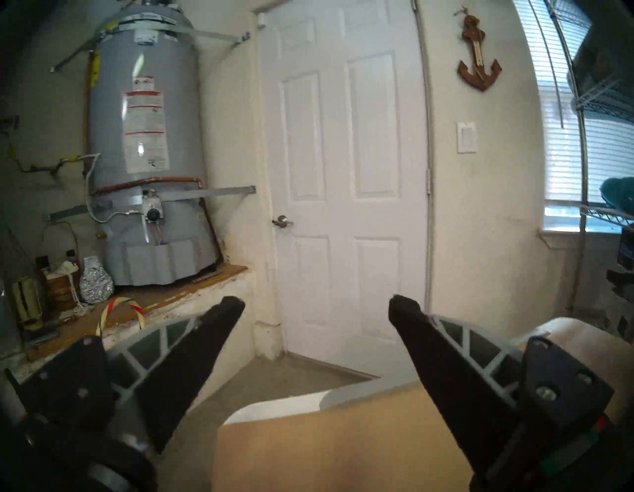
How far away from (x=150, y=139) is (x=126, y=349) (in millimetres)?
1293

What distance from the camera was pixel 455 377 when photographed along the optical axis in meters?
0.07

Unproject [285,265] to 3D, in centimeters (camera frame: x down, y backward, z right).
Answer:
(12.2, -138.4, -17.4)

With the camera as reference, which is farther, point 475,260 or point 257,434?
point 475,260

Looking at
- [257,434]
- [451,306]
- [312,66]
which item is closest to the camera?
[257,434]

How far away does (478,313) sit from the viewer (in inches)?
36.41

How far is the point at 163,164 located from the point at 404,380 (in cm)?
126.8

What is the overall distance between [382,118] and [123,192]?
1.19 meters

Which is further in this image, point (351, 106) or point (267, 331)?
point (267, 331)

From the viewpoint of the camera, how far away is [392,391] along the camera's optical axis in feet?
0.89

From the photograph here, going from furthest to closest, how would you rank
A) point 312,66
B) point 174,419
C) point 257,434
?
point 312,66 > point 257,434 > point 174,419

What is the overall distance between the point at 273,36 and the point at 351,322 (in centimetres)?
157.4

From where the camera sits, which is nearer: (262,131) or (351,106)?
(351,106)

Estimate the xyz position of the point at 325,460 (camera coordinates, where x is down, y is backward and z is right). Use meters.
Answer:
(0.197, -0.193, 0.008)

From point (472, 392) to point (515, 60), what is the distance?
115.6cm

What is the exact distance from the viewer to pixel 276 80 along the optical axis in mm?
1170

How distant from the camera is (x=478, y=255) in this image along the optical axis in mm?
890

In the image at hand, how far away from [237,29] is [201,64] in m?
0.33

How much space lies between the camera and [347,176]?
1.11 meters

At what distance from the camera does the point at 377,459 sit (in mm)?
191

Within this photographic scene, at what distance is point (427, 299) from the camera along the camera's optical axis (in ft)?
3.44

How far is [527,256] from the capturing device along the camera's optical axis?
796 mm

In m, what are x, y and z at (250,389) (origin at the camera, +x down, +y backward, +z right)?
(0.791, -1.245, -0.354)
